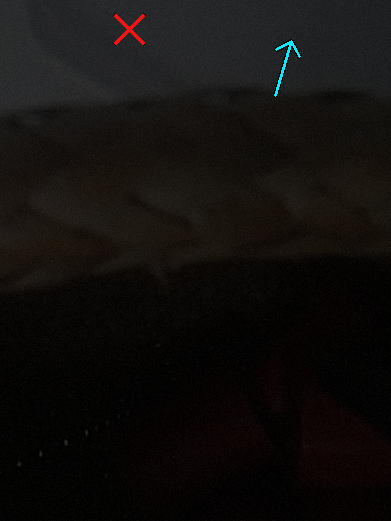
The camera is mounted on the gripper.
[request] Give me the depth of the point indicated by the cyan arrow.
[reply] ~36.0 cm
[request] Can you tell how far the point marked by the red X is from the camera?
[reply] ~39.2 cm
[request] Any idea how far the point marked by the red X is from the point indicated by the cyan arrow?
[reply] ~8.2 cm
